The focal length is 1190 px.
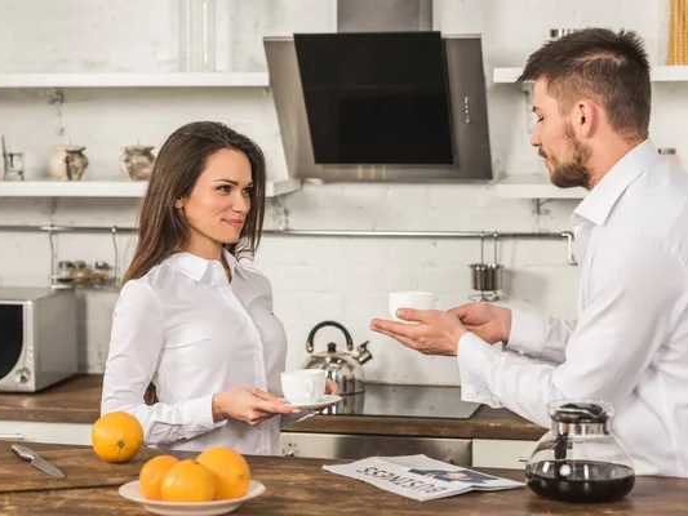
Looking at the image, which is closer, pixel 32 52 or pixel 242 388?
pixel 242 388

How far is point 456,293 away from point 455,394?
14.6 inches

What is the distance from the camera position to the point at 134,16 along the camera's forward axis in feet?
14.6

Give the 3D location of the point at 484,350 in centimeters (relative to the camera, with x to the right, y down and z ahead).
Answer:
(28, 18, 236)

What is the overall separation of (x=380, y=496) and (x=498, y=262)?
7.50ft

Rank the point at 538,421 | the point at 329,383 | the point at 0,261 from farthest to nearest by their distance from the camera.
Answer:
the point at 0,261
the point at 329,383
the point at 538,421

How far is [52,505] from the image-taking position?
81.3 inches

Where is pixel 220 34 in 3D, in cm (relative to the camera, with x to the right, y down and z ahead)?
(-46, -82, 437)

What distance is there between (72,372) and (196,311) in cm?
184

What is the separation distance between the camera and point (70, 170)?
14.1ft

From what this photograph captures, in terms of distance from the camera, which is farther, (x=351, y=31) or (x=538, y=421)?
(x=351, y=31)

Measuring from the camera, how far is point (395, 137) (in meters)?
4.14

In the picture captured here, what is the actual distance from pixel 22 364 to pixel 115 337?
1.56m

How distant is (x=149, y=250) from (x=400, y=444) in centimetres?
124

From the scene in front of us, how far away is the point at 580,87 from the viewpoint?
2392 millimetres

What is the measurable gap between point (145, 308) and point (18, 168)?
194 cm

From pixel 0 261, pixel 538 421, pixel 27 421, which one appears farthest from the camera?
pixel 0 261

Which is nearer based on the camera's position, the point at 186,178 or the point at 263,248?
the point at 186,178

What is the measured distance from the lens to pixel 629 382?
222cm

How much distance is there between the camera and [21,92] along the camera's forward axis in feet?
14.9

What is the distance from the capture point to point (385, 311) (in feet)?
14.2

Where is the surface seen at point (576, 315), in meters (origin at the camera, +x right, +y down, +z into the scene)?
(0.82, 0.20, 4.18)

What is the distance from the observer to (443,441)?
3.67 metres
